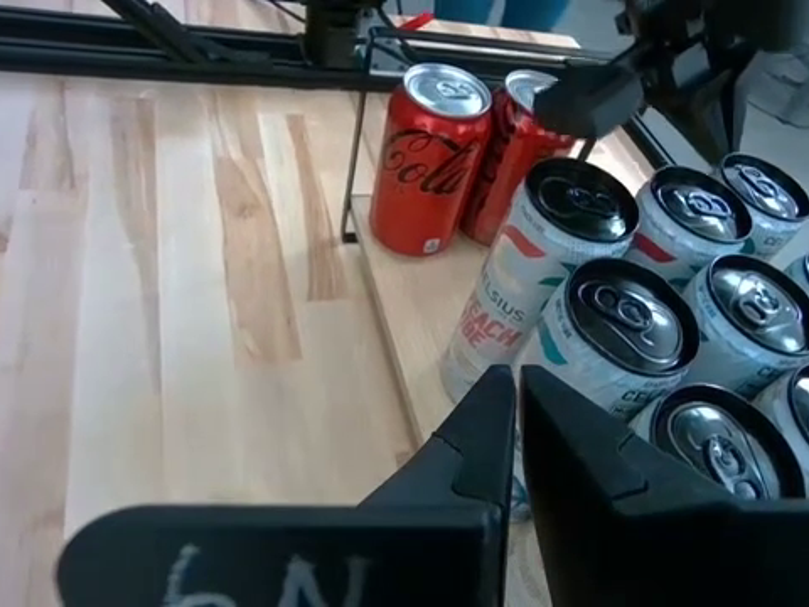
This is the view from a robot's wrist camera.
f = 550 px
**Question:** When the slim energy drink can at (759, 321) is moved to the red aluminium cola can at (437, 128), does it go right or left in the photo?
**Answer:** left

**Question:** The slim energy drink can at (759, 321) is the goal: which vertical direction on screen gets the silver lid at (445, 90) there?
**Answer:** down

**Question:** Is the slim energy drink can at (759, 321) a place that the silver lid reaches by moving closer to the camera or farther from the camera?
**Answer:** closer

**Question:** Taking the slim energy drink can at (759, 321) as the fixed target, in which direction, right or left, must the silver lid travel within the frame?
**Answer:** right

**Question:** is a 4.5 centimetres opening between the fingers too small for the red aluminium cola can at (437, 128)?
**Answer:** yes

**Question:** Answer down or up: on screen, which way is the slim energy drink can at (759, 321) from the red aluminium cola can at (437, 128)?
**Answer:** down

